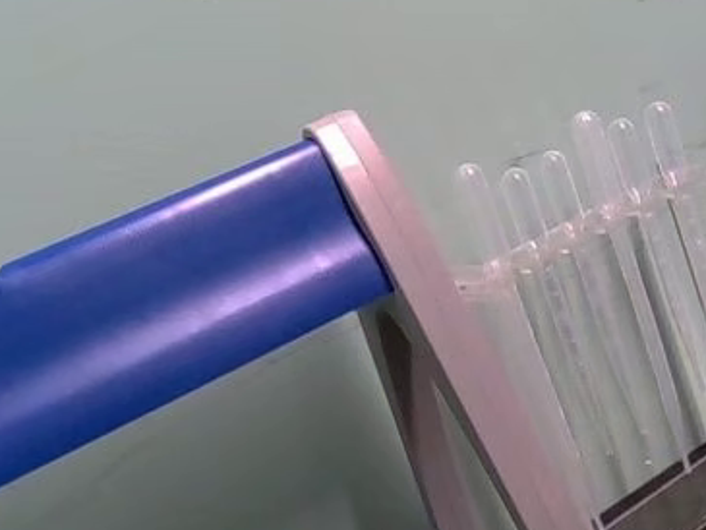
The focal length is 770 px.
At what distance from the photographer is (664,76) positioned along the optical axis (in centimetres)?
54.7

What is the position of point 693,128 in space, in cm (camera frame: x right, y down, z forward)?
(25.2, -10.1, 55.7)

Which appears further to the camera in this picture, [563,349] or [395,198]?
[563,349]

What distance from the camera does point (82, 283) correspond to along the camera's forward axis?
27.1 cm

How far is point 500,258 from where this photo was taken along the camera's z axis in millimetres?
435

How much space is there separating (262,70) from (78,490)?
0.257 m

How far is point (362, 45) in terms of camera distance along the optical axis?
1.551ft

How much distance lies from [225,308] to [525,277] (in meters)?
0.209

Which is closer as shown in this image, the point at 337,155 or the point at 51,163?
the point at 337,155

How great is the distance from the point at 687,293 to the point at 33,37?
405mm

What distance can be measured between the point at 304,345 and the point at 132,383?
0.193 metres

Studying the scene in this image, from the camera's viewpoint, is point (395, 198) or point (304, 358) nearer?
point (395, 198)

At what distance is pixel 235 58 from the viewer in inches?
17.70

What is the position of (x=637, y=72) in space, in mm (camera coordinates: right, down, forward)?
(202, -136, 538)

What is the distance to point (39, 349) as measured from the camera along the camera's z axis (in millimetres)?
264

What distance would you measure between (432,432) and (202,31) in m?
0.256

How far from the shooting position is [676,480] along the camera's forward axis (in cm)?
43.5

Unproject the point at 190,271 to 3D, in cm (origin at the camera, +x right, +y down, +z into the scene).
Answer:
(-5.8, 0.3, 28.1)

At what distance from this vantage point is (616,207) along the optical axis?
45.8 cm

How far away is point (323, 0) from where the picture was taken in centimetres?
46.6

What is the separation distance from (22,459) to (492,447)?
0.560 ft
